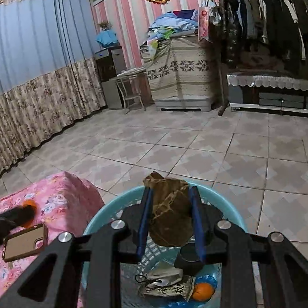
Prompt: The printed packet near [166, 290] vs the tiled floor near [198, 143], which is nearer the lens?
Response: the printed packet

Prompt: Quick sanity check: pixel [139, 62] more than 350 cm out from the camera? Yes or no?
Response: no

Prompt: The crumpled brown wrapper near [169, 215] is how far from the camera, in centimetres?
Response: roughly 10.2 cm

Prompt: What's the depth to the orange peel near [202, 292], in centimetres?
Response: roughly 28.0 cm

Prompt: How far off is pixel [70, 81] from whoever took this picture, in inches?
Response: roughly 95.6 in

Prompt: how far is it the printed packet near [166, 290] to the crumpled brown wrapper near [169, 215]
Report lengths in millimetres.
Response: roughly 309 mm

